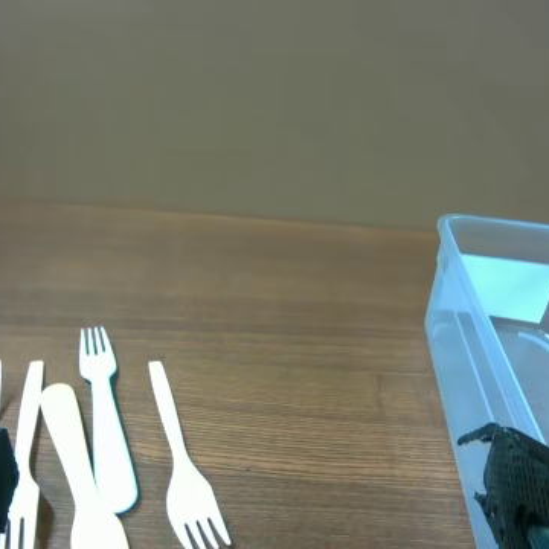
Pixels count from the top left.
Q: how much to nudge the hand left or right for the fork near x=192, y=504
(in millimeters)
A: 32 mm left.
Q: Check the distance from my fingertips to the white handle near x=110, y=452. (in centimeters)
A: 22.5 cm.
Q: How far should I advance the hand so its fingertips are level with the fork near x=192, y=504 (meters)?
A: 0.116 m.
